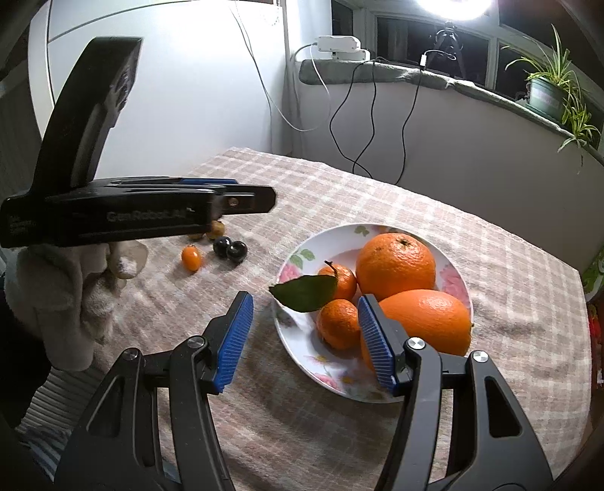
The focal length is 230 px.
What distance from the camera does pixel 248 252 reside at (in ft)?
0.885

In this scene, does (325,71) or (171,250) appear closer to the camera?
(171,250)

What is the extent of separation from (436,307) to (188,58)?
0.562 m

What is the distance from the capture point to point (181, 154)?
43.5 cm

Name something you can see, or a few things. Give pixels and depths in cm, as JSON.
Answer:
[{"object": "leaf", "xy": [304, 293], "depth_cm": 17.1}, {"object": "round floral plate", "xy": [298, 261], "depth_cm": 21.8}, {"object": "kumquat", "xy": [191, 258], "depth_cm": 24.2}]

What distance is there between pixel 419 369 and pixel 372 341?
0.029 meters

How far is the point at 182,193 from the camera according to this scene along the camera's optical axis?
0.287 ft

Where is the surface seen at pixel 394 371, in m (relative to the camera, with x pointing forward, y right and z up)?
(0.063, 0.030, -0.044)

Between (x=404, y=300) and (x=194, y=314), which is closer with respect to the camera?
(x=404, y=300)

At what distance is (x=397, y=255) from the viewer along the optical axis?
0.172 m

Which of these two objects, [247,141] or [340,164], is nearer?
[247,141]

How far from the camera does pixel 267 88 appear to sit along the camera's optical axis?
1.846ft

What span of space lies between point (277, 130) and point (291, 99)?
0.116 metres

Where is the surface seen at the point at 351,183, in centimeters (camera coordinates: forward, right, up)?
(37.2, 8.0, 9.1)

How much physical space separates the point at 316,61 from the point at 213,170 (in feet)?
1.440

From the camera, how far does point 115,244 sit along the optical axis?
106 mm

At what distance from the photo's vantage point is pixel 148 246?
0.928 ft

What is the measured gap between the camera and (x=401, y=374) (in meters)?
0.061
